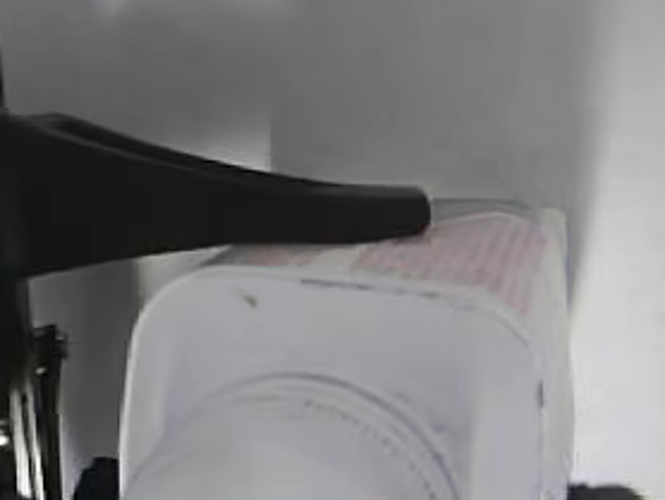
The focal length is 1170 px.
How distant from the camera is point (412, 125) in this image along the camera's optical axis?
0.776 ft

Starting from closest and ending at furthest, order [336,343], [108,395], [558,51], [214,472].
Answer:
[214,472]
[336,343]
[558,51]
[108,395]

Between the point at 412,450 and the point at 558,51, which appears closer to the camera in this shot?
the point at 412,450

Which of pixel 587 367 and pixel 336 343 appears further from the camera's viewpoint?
pixel 587 367

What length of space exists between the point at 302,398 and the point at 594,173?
0.369ft

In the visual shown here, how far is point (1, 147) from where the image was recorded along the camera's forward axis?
185 mm

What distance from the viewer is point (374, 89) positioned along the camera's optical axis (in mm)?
236

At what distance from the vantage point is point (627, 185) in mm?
231

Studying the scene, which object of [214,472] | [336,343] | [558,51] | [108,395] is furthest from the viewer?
[108,395]

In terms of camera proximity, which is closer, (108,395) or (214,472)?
(214,472)

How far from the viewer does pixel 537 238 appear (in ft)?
0.69

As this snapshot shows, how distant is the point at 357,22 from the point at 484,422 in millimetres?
109

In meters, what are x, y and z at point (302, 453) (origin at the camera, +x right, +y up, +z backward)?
(-0.003, -0.023, -0.131)

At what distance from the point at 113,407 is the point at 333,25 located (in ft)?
0.33

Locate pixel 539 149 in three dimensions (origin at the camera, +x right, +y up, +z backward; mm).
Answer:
(40, 20, -232)

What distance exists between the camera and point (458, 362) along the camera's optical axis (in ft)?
0.49

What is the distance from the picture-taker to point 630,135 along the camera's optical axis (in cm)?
22.8

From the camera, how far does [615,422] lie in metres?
0.24

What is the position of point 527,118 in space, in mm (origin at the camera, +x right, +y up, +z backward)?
(38, 25, -231)

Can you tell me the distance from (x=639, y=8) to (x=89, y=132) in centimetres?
10.3

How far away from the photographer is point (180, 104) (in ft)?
0.81

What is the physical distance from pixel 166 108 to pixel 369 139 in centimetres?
4.4

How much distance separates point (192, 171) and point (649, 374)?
107mm
